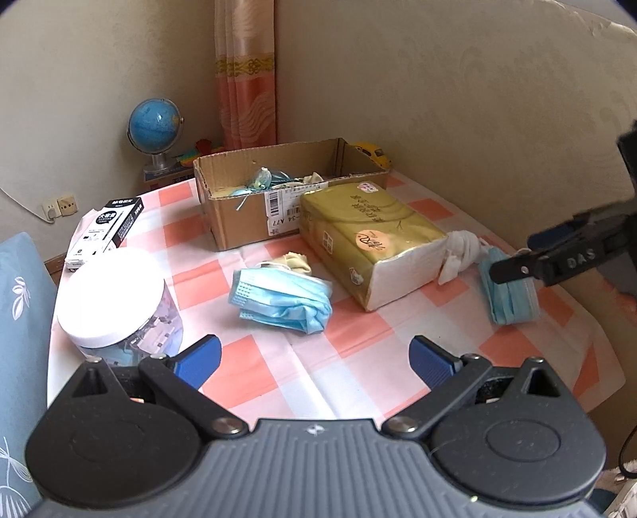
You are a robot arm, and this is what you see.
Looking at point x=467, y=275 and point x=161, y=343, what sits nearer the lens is point x=161, y=343.
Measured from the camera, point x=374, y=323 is 0.26 meters away.
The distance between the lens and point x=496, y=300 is 0.26 meters.
